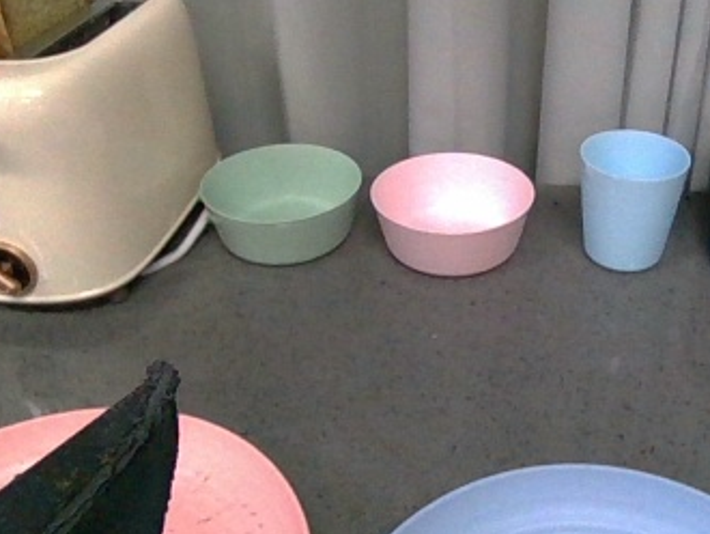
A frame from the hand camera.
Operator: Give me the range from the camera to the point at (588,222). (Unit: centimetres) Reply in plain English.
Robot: The estimated depth of the point at (588,222) from the camera is 60.5 centimetres.
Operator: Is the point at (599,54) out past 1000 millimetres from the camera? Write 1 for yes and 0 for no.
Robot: 0
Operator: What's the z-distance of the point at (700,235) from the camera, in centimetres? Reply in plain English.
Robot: The distance from the camera to the point at (700,235) is 63.4 centimetres.
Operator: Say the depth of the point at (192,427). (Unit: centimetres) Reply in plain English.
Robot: The distance between the lens and the point at (192,427) is 44.8 centimetres.
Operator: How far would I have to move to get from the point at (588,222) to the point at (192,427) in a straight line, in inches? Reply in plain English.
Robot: Between the point at (588,222) and the point at (192,427), the distance is 12.4 inches.
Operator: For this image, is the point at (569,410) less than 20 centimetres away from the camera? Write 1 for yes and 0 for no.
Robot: 0
